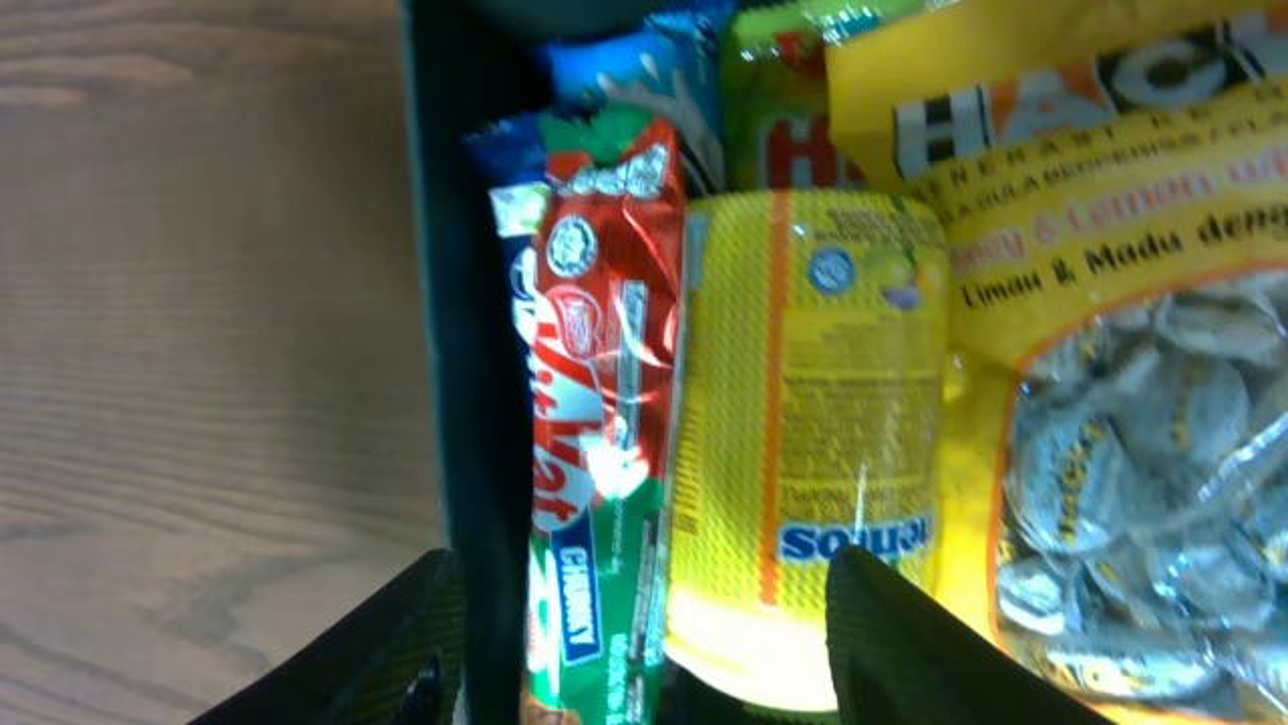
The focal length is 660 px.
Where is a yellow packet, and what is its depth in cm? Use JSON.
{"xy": [816, 301], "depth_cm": 10.7}
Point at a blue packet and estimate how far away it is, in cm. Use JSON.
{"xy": [651, 69], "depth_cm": 14.8}
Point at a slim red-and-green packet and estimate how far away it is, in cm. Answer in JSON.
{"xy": [610, 240], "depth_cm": 11.8}
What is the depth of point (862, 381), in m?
0.108
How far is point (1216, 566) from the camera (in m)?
0.110
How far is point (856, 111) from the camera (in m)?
0.143
